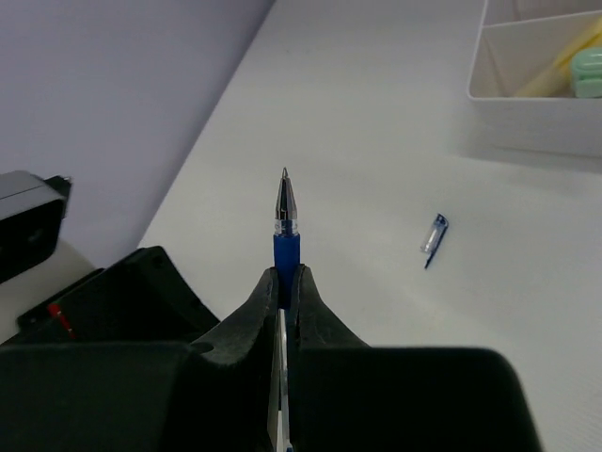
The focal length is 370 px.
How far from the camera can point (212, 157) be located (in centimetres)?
62.7

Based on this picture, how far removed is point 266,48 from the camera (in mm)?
661

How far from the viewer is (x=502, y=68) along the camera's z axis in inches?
11.52

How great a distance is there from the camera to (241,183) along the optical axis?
54.7 cm

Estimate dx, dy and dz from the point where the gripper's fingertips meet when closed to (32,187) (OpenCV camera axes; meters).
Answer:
(-0.113, -0.037, 0.012)

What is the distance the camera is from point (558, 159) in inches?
11.45

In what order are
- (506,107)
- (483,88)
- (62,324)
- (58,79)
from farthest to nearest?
1. (58,79)
2. (483,88)
3. (506,107)
4. (62,324)

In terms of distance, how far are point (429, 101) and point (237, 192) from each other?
0.286 meters

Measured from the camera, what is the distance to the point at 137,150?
2.132 ft

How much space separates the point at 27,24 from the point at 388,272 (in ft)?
1.908

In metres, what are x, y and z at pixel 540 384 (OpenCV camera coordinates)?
(0.158, 0.104, 0.244)

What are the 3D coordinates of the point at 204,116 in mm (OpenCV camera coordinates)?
(-189, -216, 712)

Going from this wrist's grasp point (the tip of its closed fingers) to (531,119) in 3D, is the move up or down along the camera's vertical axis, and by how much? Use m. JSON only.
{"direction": "up", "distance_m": 0.099}

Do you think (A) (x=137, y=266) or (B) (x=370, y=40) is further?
(B) (x=370, y=40)

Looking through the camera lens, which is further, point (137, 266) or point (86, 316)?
point (137, 266)

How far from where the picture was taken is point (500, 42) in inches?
10.81

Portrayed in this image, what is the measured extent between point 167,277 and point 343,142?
0.983 feet

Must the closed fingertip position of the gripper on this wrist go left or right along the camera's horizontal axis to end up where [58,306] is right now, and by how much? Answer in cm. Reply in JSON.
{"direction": "left", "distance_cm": 10.7}

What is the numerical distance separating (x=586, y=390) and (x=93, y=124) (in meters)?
0.684

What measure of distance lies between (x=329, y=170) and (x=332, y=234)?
84mm

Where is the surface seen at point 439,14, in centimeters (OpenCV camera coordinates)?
(16.0, -25.0, 43.1)

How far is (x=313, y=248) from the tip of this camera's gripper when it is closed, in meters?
0.265

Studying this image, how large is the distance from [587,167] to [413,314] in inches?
6.82

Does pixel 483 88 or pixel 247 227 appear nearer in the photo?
pixel 483 88

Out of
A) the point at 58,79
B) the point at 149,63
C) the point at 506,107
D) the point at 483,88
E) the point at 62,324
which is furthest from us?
the point at 149,63

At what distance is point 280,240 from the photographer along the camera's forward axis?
13.9 cm

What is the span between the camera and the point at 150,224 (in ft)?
2.206
